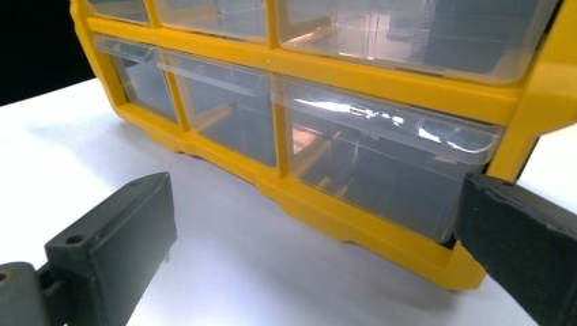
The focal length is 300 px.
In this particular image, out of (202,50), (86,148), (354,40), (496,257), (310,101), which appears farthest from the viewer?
(86,148)

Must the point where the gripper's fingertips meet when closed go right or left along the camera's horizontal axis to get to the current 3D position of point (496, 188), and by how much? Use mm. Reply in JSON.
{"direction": "right", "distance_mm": 47}

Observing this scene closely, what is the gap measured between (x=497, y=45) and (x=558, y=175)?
21.4 centimetres

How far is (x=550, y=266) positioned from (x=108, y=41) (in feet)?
1.137

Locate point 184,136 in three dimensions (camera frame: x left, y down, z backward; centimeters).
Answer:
(9.9, -2.5, -28.3)

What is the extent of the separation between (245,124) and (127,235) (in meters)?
0.169

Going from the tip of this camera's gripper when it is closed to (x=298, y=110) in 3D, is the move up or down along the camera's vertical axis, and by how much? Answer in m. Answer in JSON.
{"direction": "up", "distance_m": 0.036}

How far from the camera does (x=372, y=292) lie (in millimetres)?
174

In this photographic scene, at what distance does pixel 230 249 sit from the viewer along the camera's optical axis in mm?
204

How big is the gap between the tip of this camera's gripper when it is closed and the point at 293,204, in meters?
0.105

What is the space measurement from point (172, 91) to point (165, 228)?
20.6 cm

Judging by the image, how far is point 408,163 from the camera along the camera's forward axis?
158 mm

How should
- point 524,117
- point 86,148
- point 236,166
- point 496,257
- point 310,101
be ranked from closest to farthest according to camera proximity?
point 496,257, point 524,117, point 310,101, point 236,166, point 86,148

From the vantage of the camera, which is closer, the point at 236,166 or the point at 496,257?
the point at 496,257

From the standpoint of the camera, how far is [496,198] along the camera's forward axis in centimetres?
7.6

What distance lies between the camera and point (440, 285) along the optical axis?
17.5cm

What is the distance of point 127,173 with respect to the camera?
10.98 inches

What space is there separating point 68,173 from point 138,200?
0.272m

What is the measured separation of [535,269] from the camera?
6.7cm

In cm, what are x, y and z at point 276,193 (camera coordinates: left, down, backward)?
(0.8, 2.3, -22.1)

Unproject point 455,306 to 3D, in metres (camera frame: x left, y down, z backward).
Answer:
(-0.094, 0.081, -0.165)

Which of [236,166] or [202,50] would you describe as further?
[236,166]

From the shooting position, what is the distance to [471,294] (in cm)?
17.0

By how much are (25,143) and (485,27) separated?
434 millimetres

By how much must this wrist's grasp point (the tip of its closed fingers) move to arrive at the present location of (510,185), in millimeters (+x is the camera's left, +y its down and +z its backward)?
(-52, 0, 32)

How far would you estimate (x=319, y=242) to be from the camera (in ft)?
0.672

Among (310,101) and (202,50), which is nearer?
(310,101)
